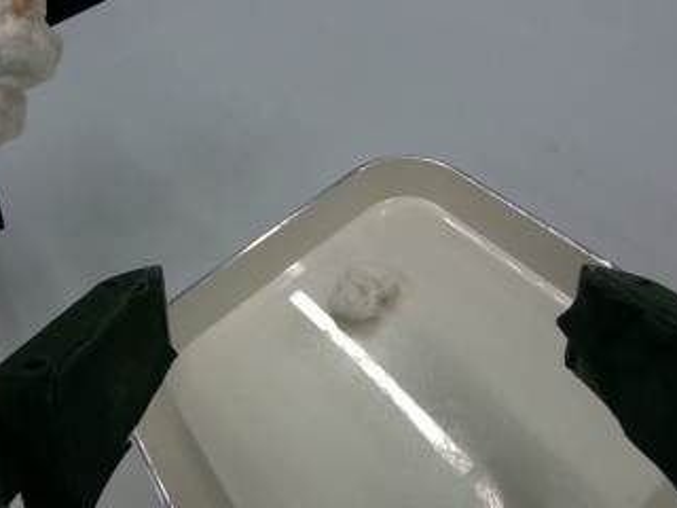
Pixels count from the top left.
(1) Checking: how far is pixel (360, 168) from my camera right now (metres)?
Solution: Somewhere near 0.191 metres.
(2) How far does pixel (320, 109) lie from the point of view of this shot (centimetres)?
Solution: Depth: 25.0 centimetres.
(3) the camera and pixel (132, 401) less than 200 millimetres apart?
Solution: yes
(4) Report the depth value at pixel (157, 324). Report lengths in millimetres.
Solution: It's roughly 84 millimetres from the lens.
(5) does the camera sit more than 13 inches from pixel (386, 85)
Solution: no
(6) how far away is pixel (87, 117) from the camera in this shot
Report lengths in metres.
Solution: Close to 0.284 metres.
